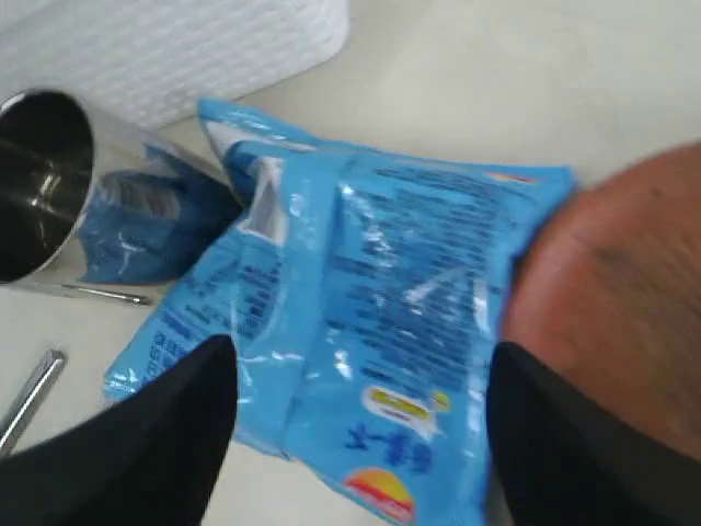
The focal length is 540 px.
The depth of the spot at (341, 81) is 22.6 cm.
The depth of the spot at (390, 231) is 14.9 cm.
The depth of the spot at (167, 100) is 23.8 cm.
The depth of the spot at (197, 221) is 19.2 cm.
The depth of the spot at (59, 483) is 6.0 cm.
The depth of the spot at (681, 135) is 16.5 cm.
